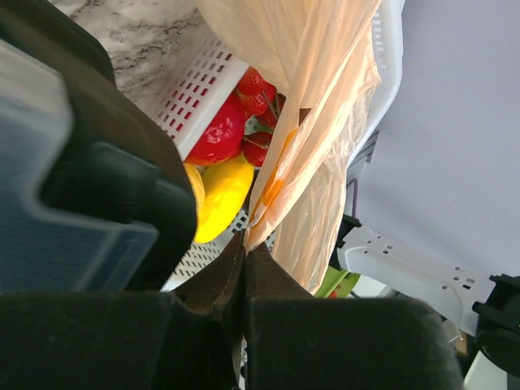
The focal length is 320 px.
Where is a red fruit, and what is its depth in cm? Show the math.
Pixel: (219, 144)
Opposite edges: (205, 166), (243, 111)
Size in pixels = √((243 − 205)² + (166 − 111)²) = 67 px
Physical size ≈ 6.0 cm
Depth = focal length × physical size ÷ size in pixels = 320 × 6.0 ÷ 67 = 28.7 cm
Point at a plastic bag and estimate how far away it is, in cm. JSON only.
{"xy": [309, 46], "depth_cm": 11.2}
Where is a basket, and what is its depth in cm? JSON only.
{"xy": [201, 81], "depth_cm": 23.1}
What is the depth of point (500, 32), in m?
0.491
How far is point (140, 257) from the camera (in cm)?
8.4
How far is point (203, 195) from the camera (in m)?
0.311
